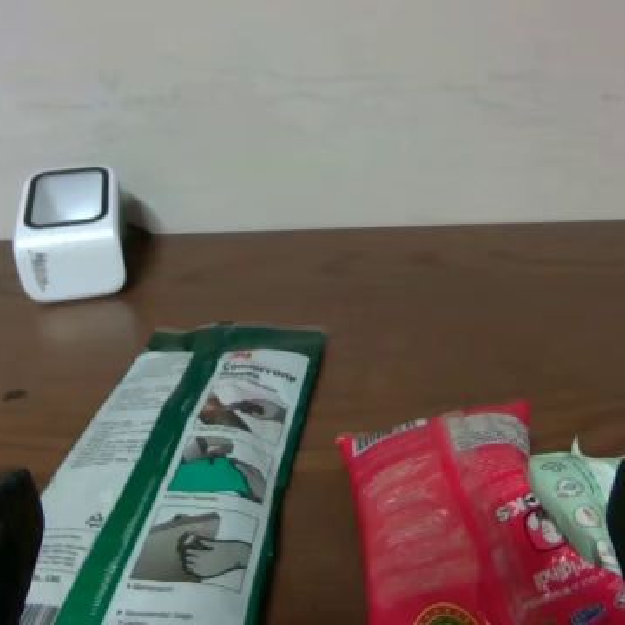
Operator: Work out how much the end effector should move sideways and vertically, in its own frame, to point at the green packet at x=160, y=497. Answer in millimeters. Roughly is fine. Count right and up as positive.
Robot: [-79, -131]
